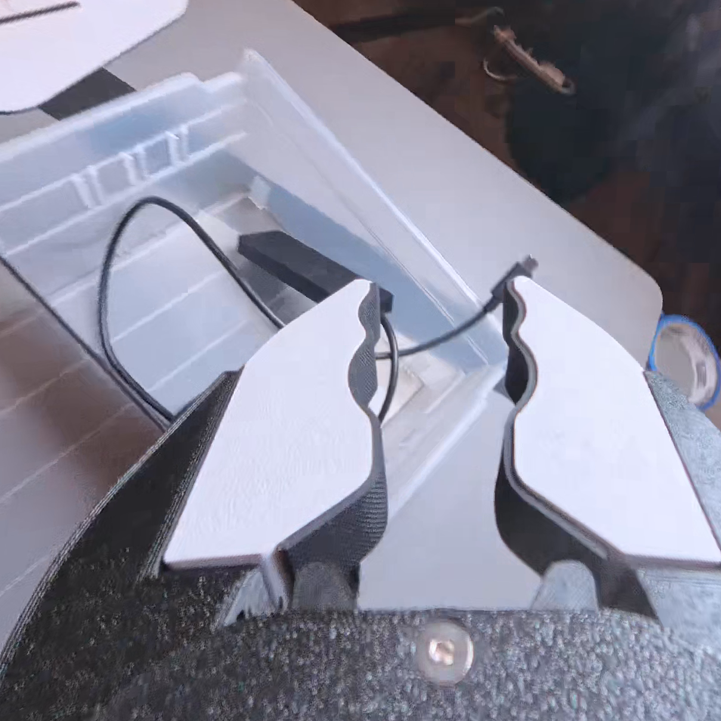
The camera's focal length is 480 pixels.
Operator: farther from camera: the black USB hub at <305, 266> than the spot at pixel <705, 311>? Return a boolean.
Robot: False
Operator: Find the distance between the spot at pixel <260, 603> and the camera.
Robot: 70 millimeters
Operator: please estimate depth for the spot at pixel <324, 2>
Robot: 1279 millimeters
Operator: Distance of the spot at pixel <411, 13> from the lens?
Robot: 1351 millimeters
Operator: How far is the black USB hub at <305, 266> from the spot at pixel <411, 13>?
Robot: 1465 millimeters
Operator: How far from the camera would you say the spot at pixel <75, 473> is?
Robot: 284 millimeters
